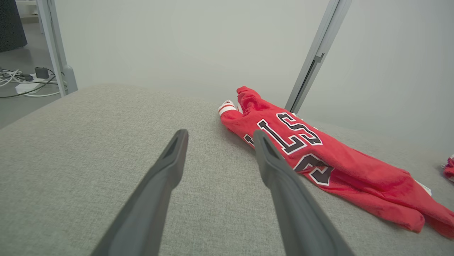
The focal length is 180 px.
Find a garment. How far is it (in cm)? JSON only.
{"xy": [352, 175], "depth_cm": 23.4}
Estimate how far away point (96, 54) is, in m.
0.701
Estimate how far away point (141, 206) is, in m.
0.060
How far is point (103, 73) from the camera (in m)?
0.742
